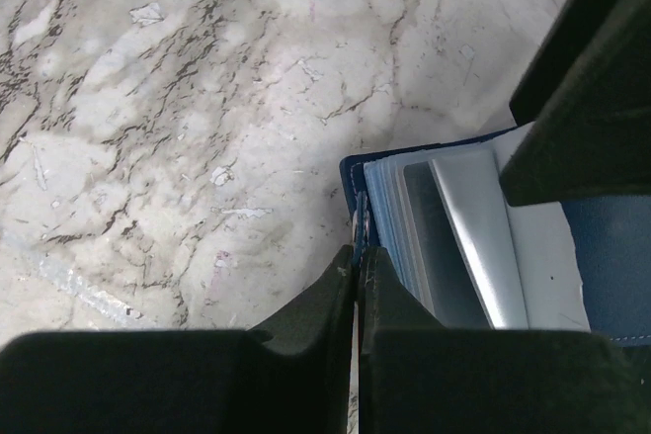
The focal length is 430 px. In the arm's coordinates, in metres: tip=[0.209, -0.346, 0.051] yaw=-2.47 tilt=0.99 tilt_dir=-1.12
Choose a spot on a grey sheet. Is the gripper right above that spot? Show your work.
Grey sheet: at (435, 241)
Spot straight below the gripper: (336, 251)
Error right in the picture ≈ 0.027 m
Error up in the picture ≈ 0.004 m
Picture right, in the arm's axes = (cos(yaw), sin(yaw)) = (cos(-2.47), sin(-2.47)) = (-0.783, -0.622)
Picture up, in the arm's axes = (-sin(yaw), cos(yaw)) = (0.622, -0.783)
Move = error right × picture right + error up × picture up = 0.027 × (-0.783, -0.622) + 0.004 × (0.622, -0.783) = (-0.019, -0.020) m
Goal = tip + move = (0.209, -0.346) + (-0.019, -0.020) = (0.190, -0.366) m
Length of the move = √((-0.019)² + (-0.020)²) = 0.028 m
Lined up (within 0.02 m)? 0.028 ≥ 0.02, so no
